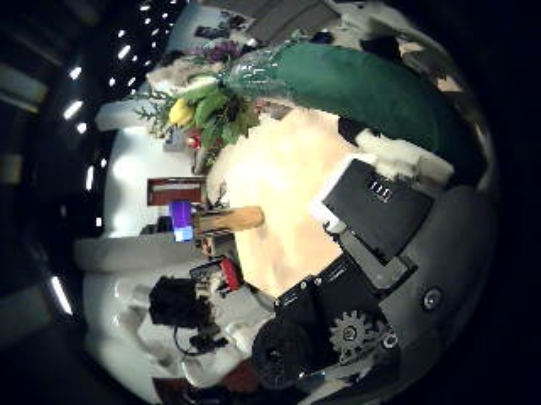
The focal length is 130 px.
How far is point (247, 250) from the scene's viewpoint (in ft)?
2.47

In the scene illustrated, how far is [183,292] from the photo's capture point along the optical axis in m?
0.22

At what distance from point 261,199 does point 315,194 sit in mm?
295

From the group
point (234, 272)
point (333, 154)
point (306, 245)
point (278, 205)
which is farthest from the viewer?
point (234, 272)

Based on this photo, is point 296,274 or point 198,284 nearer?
point 198,284

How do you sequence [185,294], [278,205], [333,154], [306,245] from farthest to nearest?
[278,205], [306,245], [333,154], [185,294]

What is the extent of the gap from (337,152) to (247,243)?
2.172 feet

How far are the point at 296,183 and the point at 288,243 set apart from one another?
23.7 cm

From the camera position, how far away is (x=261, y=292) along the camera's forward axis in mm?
1885

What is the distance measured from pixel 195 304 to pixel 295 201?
420 millimetres

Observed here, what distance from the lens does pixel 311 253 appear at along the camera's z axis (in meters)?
0.40

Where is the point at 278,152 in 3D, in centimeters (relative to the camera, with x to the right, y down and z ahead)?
(4.6, -19.5, 51.3)

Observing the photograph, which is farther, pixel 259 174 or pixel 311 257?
pixel 259 174

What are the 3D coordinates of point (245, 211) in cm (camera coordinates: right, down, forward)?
(-8.5, 5.0, 51.7)

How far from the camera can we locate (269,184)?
566 mm

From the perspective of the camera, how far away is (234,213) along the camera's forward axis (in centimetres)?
48.4

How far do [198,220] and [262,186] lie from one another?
32.2 cm

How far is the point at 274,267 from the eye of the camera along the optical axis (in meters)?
0.55

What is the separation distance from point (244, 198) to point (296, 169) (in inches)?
16.03

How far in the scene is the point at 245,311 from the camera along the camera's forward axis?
1.71 meters

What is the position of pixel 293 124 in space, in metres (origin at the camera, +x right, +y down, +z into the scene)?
(0.100, -0.287, 0.438)

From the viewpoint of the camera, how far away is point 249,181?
70.4 cm

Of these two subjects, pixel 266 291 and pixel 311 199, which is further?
pixel 266 291
